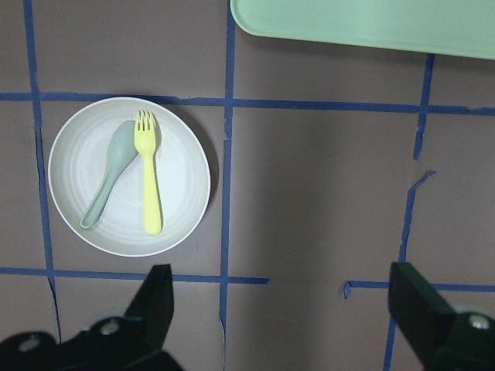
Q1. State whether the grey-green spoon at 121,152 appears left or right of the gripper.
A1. left

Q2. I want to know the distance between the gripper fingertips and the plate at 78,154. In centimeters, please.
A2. around 38.3 centimeters

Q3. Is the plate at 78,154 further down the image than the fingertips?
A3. no

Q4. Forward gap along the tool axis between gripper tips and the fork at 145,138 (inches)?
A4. around 11.3 inches

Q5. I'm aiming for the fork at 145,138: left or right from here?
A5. left

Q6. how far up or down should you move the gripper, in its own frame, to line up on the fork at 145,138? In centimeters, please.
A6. 3.5 centimeters up

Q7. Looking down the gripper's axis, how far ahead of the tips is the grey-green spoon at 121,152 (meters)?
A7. around 0.289 meters

